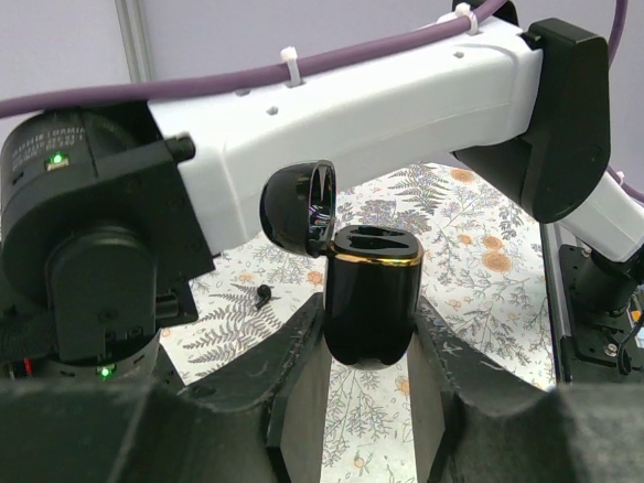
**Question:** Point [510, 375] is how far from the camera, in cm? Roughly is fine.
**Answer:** 8

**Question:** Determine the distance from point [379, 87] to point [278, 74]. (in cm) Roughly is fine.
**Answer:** 4

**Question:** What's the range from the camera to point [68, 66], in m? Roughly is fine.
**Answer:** 0.75

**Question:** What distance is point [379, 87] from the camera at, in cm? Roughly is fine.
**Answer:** 20

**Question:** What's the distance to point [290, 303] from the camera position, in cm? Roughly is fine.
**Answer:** 53

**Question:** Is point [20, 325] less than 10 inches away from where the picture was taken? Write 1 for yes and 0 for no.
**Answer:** 1

